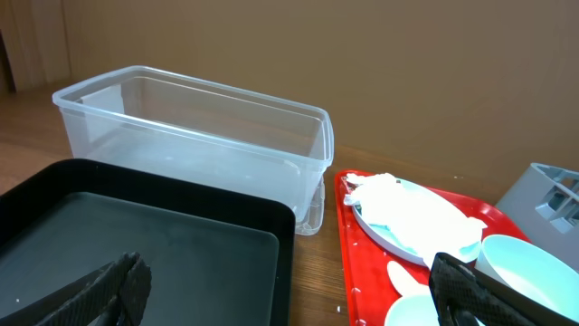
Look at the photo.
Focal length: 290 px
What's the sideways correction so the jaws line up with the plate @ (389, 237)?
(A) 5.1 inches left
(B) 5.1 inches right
(B) 5.1 inches right
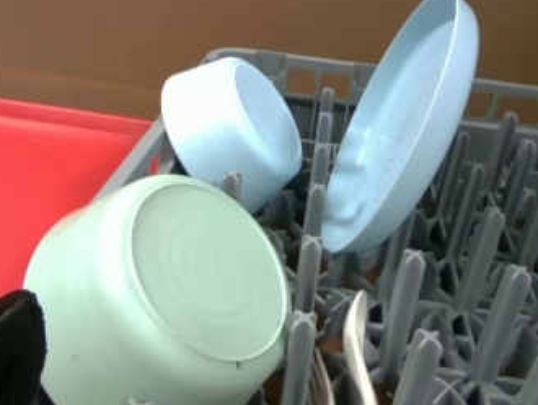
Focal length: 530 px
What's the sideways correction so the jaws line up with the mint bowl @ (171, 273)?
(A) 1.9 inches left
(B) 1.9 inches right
(A) 1.9 inches left
